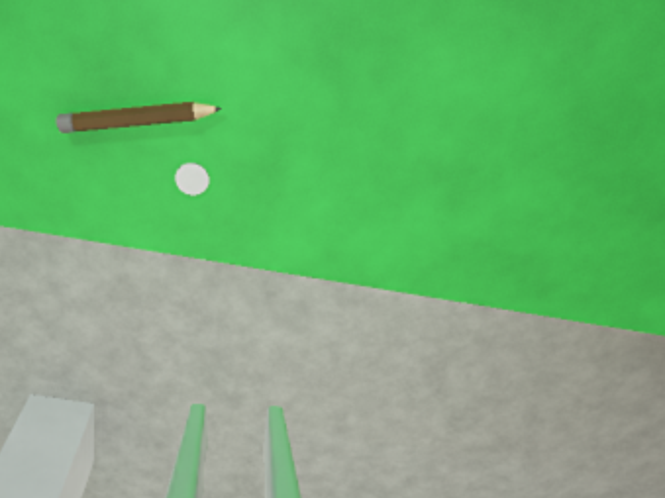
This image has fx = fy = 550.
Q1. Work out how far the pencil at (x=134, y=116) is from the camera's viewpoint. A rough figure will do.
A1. approx. 27 cm

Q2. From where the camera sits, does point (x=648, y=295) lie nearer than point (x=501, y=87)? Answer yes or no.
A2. no

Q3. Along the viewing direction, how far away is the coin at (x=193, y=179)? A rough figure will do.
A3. approx. 30 cm

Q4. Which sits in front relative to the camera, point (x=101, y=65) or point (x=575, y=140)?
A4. point (x=101, y=65)

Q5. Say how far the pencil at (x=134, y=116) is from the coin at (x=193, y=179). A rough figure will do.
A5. approx. 5 cm

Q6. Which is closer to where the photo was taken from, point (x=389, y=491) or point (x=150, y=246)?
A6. point (x=150, y=246)

